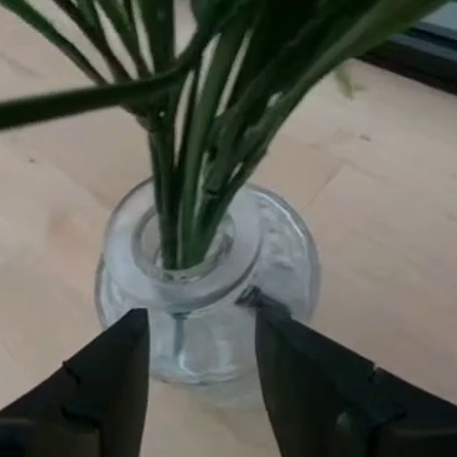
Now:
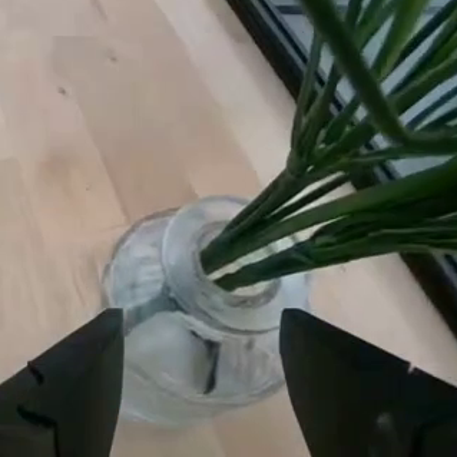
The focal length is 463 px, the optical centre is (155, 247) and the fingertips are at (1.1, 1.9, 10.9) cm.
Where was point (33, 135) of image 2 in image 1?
[30, 213]
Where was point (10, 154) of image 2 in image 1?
[20, 241]
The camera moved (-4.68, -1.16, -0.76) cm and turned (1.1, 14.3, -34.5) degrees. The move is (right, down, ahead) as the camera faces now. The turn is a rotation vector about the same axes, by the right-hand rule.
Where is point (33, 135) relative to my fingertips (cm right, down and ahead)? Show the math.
Same point in image 1: (30, 213)
Lens distortion: small
With the camera's turn undone = (30, 213) rotated by (-1.1, -14.3, 34.5) degrees = (-53, 112)
Parallax in x = -53 - 33 = -86 px
Pixels from centre = -53 - 155 = -208 px
Depth = (focal length * move right - pixels from centre * move ahead) / parallax = (463 * (-4.68) - (-208) * (-0.76)) / (-86) = (-2166.84 - 158.08) / (-86) = -2324.92 / (-86) = 27.0 cm
Right of the camera = (x - centre x) * depth / focal length = (33 - 155) * 27.0 / 463 = -7.1 cm
Down from the camera = (y - centre y) * depth / focal length = (135 - 247) * 27.0 / 463 = -6.5 cm
From the fingertips = (right, down, depth) - fingertips = (-7.1, -6.5, 27.0) - (1.1, 1.9, 10.9) = (-8.2, -8.4, 16.1) cm
If I closed now, would that point be between the fingertips? no
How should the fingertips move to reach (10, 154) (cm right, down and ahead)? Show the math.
Same point in image 1: (20, 241)
Lens distortion: small
With the camera's turn undone = (20, 241) rotated by (-1.1, -14.3, 34.5) degrees = (-82, 130)
Parallax in x = -82 - 10 = -92 px
Pixels from centre = -82 - 155 = -237 px
Depth = (focal length * move right - pixels from centre * move ahead) / parallax = (463 * (-4.68) - (-237) * (-0.76)) / (-92) = (-2166.84 - 180.12) / (-92) = -2346.96 / (-92) = 25.5 cm
Right of the camera = (x - centre x) * depth / focal length = (10 - 155) * 25.5 / 463 = -8.0 cm
Down from the camera = (y - centre y) * depth / focal length = (154 - 247) * 25.5 / 463 = -5.1 cm
From the fingertips = (right, down, depth) - fingertips = (-8.0, -5.1, 25.5) - (1.1, 1.9, 10.9) = (-9.1, -7.0, 14.6) cm
If I closed now, would that point be between the fingertips? no
